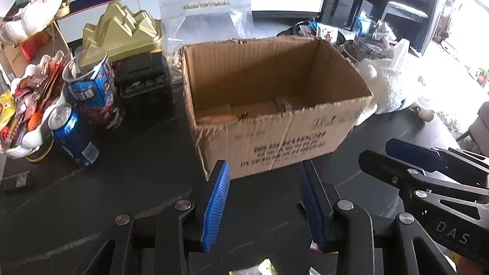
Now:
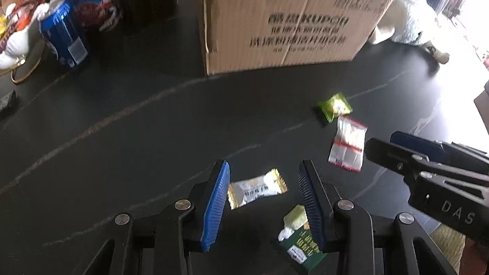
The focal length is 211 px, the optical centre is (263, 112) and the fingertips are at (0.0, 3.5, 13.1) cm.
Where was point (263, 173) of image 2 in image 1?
[258, 263]
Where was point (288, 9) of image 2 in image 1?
[270, 141]
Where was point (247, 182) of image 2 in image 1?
[246, 270]
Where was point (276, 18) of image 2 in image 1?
[260, 149]
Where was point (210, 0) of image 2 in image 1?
[203, 148]
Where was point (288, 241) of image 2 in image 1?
out of view
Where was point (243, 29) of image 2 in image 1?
[233, 159]
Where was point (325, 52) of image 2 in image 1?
[308, 155]
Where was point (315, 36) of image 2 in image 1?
[296, 149]
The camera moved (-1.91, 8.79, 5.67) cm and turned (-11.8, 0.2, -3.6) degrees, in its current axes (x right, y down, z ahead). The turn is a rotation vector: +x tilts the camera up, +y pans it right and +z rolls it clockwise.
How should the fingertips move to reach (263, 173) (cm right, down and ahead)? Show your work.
Match in image 1: (258, 263)
Lens distortion: too large to triangulate
Estimated depth ≈ 21.2 cm
Right of the camera ≈ 0.0 cm
Down from the camera ≈ 6.3 cm
Offset = (right, down, depth) - fingertips = (0.0, 6.3, 21.2) - (0.0, 3.5, 13.1) = (0.0, 2.8, 8.1) cm
If I closed now, would that point be between the fingertips? no
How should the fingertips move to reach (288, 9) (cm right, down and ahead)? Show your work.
Match in image 1: (270, 141)
Lens distortion: too large to triangulate
Estimated depth ≈ 19.3 cm
Right of the camera ≈ 2.6 cm
Down from the camera ≈ -10.4 cm
Offset = (right, down, depth) - fingertips = (2.6, -10.4, 19.3) - (0.0, 3.5, 13.1) = (2.6, -13.9, 6.2) cm
If I closed now, would that point be between the fingertips? no
